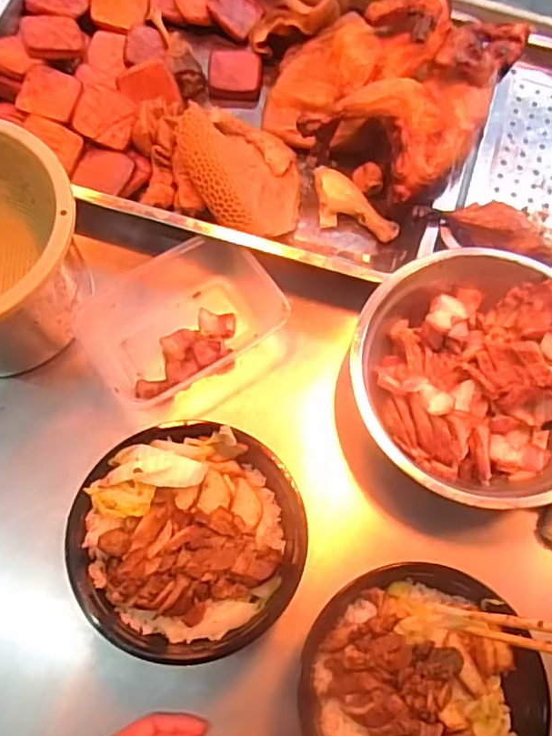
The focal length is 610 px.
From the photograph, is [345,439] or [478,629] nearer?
[478,629]

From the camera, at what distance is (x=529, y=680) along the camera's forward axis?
1.340ft

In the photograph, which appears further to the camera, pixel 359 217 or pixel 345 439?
pixel 359 217

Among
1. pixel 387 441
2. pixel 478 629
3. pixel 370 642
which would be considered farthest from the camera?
pixel 387 441

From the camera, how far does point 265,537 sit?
0.452 metres

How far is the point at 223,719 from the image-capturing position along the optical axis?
468mm

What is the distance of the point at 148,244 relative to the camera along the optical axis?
0.626 meters

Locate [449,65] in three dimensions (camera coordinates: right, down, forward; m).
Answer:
(0.150, -0.259, 0.546)

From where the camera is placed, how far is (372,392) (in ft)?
1.657

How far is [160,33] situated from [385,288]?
0.391 meters

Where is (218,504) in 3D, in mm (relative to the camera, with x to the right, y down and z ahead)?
(-43, 102, 454)

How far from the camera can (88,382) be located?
54.4 centimetres

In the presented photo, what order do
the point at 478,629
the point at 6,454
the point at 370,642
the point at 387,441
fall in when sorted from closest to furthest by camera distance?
1. the point at 478,629
2. the point at 370,642
3. the point at 387,441
4. the point at 6,454

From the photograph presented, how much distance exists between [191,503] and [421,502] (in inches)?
8.20

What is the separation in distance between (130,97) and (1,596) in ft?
1.571

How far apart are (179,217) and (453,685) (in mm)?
439

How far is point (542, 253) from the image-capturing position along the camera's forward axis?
1.844 feet

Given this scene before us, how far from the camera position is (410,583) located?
44.8 centimetres

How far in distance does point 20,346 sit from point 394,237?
353mm

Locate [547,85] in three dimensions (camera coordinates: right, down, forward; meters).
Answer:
(0.286, -0.295, 0.664)

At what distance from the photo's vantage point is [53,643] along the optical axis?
1.539 ft

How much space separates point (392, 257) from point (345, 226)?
0.056 m

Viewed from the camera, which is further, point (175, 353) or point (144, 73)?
point (144, 73)
